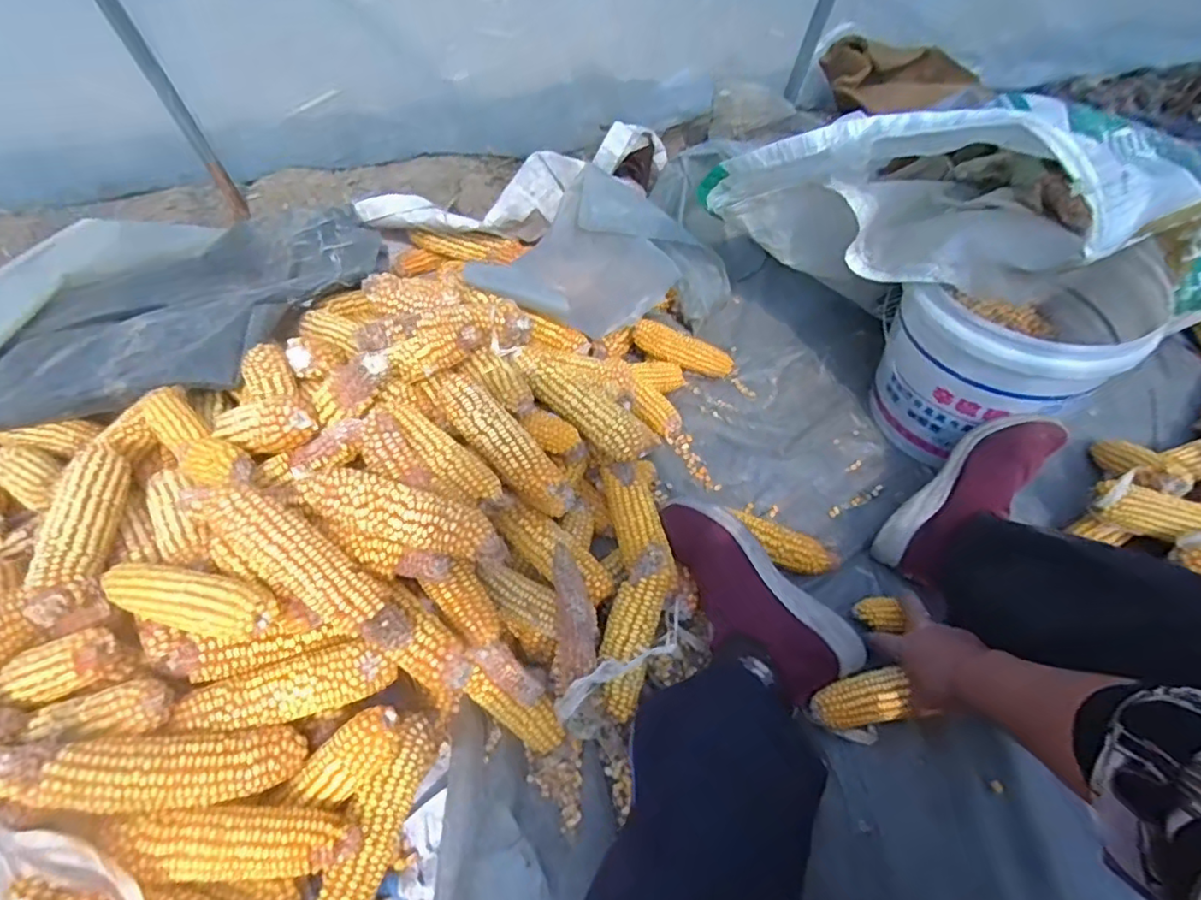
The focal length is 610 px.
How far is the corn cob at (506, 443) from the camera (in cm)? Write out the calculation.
Edges: (436, 375), (567, 509)
Physical size ≈ 19.4 cm
Size in the image = √((567 - 436)² + (509 - 375)²) = 187 px
Distance from the camera = focal length · physical size / size in the image = 610 · 19.4 / 187 = 63.3 cm
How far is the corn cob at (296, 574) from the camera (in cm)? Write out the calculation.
Edges: (213, 488), (395, 647)
Physical size ≈ 19.7 cm
Size in the image = √((395 - 213)² + (647 - 488)²) = 242 px
Distance from the camera = focal length · physical size / size in the image = 610 · 19.7 / 242 = 49.7 cm
